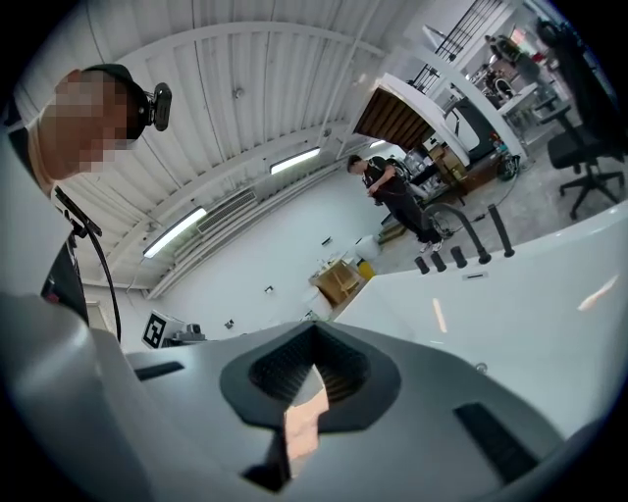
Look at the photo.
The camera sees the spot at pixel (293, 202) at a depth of 12.2 ft.
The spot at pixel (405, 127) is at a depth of 9.9 ft.
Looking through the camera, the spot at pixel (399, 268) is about 6.7 ft away.
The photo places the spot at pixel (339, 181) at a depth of 14.0 ft.
